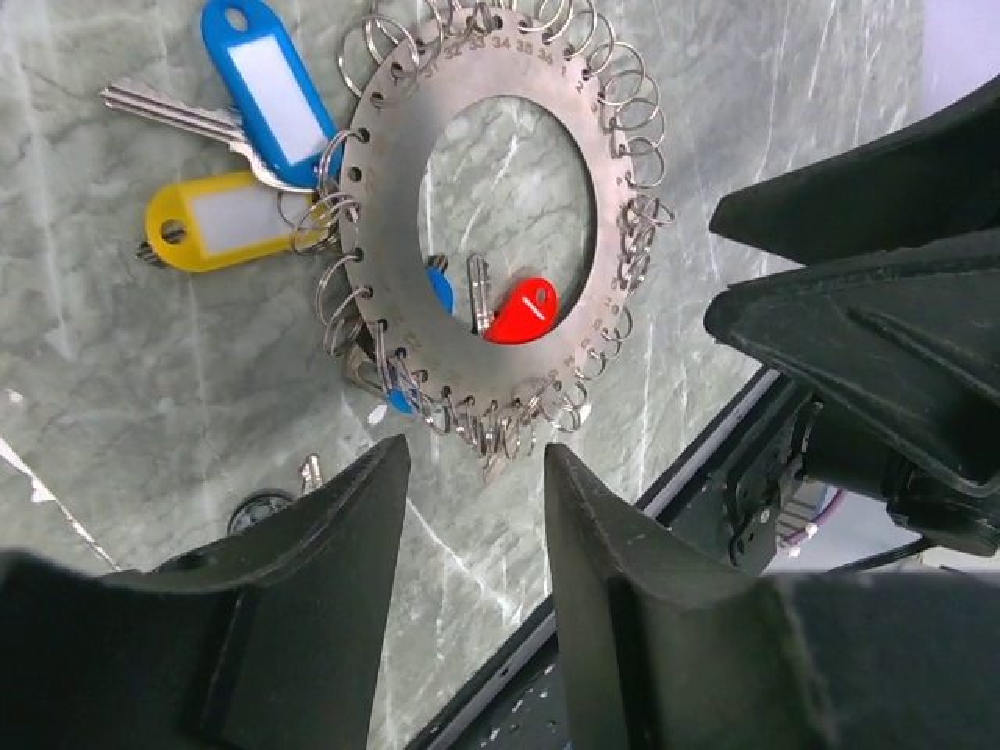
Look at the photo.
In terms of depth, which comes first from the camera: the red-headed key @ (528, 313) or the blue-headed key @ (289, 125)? the blue-headed key
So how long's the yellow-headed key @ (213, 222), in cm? 4.3 centimeters
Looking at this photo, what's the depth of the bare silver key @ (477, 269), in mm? 219 millimeters
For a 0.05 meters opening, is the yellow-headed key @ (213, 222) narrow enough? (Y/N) Y
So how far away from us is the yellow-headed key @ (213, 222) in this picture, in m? 0.158 meters
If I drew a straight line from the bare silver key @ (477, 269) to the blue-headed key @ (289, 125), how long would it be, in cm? 8.1 centimeters
